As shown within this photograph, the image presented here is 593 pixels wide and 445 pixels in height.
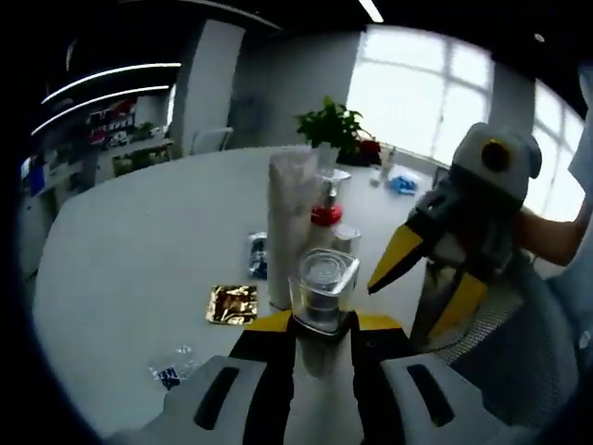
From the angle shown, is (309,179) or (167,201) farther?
(167,201)

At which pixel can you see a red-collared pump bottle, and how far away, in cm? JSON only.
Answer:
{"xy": [326, 209], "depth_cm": 18.8}

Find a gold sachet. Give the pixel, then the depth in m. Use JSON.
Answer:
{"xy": [231, 303], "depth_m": 0.219}

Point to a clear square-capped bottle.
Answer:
(323, 288)

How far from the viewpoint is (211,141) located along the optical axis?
3.478ft

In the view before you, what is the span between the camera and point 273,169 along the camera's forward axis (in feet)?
0.381

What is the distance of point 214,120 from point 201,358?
2847 mm

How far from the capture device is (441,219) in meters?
0.123

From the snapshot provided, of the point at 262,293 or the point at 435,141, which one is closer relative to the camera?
the point at 262,293

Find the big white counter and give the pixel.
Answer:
[139, 241]

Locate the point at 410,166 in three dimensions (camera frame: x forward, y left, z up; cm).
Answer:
(191.4, -103.4, 67.8)

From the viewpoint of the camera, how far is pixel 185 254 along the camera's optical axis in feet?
0.903

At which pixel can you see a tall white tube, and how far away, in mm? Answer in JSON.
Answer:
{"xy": [289, 219], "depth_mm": 143}

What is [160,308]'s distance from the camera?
0.179 m

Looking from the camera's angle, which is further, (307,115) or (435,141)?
(435,141)

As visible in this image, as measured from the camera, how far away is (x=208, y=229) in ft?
1.140

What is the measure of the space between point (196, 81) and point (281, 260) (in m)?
2.699

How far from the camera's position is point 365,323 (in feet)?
0.286

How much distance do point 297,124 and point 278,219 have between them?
260.6cm

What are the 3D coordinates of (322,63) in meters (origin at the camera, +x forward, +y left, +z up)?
(1.862, -0.088, 2.106)

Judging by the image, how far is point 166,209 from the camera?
38.4 centimetres

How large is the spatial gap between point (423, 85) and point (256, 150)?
6.534 ft
